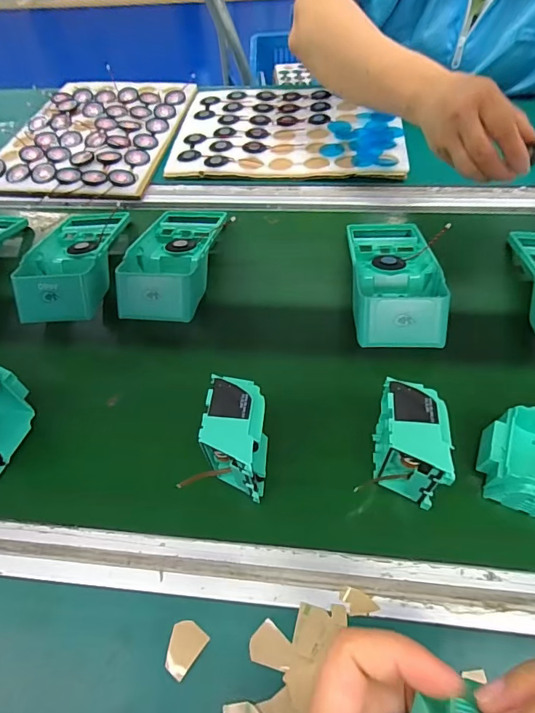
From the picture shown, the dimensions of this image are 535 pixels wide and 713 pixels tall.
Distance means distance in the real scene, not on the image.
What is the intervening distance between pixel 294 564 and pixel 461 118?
413 millimetres

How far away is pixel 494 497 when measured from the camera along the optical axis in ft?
1.078

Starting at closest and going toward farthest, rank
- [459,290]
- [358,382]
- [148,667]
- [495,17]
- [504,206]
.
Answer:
[148,667], [358,382], [459,290], [504,206], [495,17]

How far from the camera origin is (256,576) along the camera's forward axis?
1.015 ft

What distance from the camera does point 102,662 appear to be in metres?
0.287

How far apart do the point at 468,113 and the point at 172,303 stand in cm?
32.6

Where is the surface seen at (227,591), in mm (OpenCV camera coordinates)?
(-28, 164, 304)

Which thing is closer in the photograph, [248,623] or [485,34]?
[248,623]

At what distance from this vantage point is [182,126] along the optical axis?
660 millimetres

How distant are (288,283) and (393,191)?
197 millimetres

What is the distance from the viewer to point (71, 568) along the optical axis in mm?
321

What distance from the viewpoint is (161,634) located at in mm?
292

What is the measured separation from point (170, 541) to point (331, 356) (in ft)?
0.720

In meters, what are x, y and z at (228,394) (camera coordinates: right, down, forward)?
(-0.028, 0.028, 0.316)

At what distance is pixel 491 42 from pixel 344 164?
0.945ft

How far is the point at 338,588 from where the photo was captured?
0.991 ft

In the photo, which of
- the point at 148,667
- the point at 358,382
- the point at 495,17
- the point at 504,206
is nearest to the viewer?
the point at 148,667

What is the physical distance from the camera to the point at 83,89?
0.750m

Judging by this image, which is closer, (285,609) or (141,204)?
(285,609)

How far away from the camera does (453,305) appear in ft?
1.516

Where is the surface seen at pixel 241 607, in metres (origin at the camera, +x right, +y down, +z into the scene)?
(-0.018, 0.172, 0.299)

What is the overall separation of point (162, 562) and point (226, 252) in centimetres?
33.8

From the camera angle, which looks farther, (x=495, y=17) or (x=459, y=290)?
(x=495, y=17)
